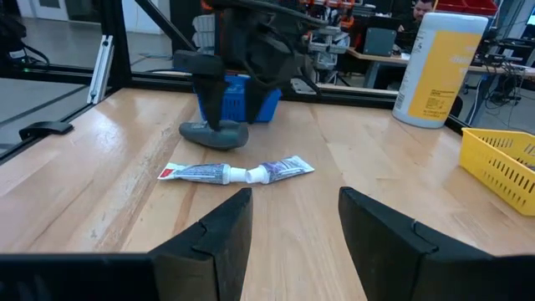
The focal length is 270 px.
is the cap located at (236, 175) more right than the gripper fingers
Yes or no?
no

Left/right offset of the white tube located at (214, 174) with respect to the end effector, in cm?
left by 7.4 cm

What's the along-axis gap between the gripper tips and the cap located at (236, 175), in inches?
about 8.0 in

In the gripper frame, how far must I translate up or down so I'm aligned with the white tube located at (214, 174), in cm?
down by 8.2 cm

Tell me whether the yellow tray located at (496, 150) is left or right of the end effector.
right

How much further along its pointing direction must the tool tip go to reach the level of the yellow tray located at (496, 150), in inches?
about 9.7 in

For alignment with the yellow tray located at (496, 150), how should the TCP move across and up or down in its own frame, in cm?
right by 29.7 cm; down by 7.1 cm

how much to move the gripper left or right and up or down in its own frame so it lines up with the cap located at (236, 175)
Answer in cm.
left by 4.8 cm; down by 8.6 cm

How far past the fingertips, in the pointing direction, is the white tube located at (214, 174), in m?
about 0.197 m

